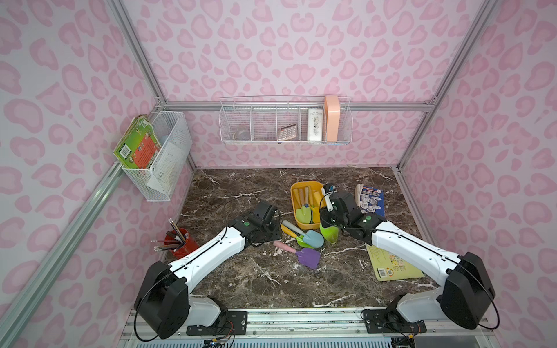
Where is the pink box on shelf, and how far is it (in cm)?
(332, 109), 82.8 cm
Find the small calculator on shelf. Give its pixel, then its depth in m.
(289, 131), 0.955 m
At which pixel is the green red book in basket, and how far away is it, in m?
(139, 146), 0.735 m
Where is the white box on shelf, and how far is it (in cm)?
(315, 116), 93.7 cm
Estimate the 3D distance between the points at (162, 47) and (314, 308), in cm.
111.4
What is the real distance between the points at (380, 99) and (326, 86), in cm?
25.9
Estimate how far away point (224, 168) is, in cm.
124.6
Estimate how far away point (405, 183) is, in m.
1.212
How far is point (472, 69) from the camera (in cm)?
80.3
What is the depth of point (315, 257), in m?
0.887
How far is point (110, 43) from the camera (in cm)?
69.8
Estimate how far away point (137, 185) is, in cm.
75.0
